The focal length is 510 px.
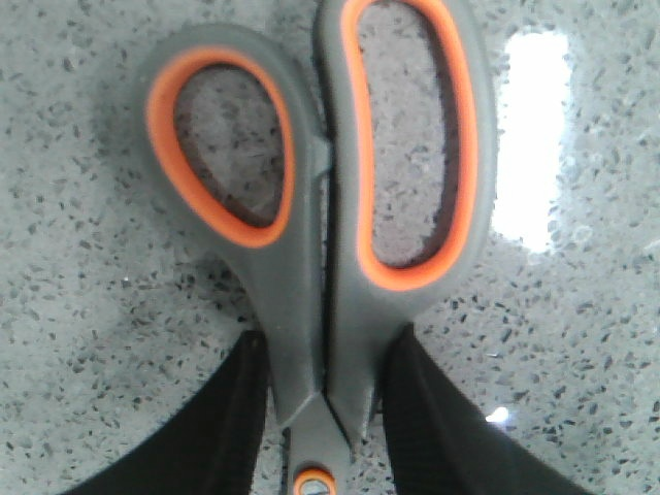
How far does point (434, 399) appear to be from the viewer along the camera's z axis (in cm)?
8.6

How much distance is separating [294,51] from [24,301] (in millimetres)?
92

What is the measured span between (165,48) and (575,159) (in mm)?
90

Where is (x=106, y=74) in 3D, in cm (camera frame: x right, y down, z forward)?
(-5.1, -3.5, 11.8)

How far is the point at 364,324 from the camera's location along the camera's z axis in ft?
0.35

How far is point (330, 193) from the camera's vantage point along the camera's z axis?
108mm

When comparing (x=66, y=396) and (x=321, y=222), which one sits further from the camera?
(x=66, y=396)

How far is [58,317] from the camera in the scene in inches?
5.14

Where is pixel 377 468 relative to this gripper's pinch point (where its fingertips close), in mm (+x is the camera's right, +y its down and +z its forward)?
(12, 29, 15)

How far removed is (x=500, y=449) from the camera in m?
0.07

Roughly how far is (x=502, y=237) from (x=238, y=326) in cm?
6.7

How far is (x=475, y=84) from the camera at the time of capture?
0.341 ft

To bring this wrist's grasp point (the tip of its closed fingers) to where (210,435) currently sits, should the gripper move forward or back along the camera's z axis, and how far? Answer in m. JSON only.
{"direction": "back", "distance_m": 0.042}

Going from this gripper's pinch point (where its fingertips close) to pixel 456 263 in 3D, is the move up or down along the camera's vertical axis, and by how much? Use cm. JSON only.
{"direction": "up", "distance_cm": 2.5}

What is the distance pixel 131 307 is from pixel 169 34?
0.07m

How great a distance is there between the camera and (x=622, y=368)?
121 millimetres

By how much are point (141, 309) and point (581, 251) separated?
0.11 meters

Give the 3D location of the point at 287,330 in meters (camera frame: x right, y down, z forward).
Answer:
(-0.009, 0.022, 0.109)

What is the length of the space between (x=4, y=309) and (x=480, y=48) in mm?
130

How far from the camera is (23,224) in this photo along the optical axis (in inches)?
4.98

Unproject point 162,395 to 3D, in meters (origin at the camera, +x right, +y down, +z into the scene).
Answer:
(-0.043, 0.043, 0.132)

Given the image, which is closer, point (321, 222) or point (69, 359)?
point (321, 222)

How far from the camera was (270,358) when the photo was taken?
11.1cm

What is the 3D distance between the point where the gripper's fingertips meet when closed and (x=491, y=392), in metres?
0.04
